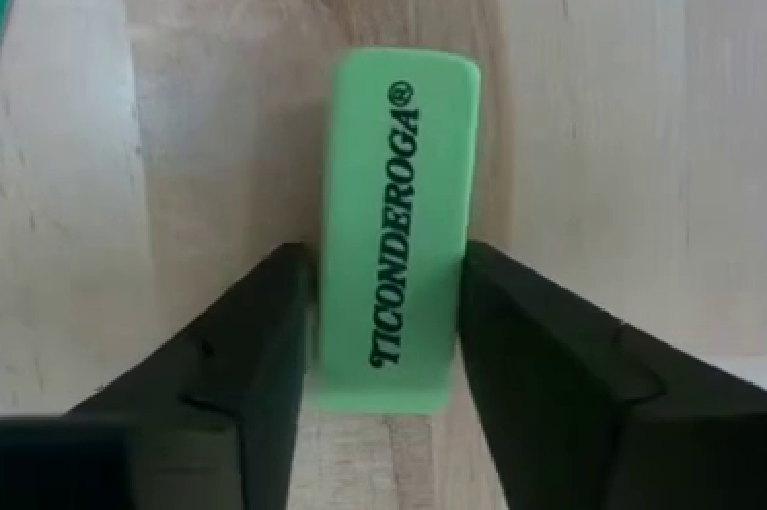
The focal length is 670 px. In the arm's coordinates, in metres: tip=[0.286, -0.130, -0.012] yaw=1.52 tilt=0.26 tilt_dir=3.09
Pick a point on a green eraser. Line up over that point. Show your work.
Green eraser: pixel (389, 233)
Where the gripper would land: (393, 278)
Error right in the picture ≈ -0.001 m
Error up in the picture ≈ 0.009 m
Picture right, in the arm's axes = (cos(yaw), sin(yaw)) = (cos(1.52), sin(1.52)) = (0.051, 0.999)
Picture up, in the arm's axes = (-sin(yaw), cos(yaw)) = (-0.999, 0.051)
Move = error right × picture right + error up × picture up = -0.001 × (0.051, 0.999) + 0.009 × (-0.999, 0.051) = (-0.009, -0.001) m
Goal = tip + move = (0.286, -0.130) + (-0.009, -0.001) = (0.277, -0.131) m
Length of the move = √((-0.009)² + (-0.001)²) = 0.009 m
Lined up before moving (within 0.02 m)? 0.009 < 0.02, so yes
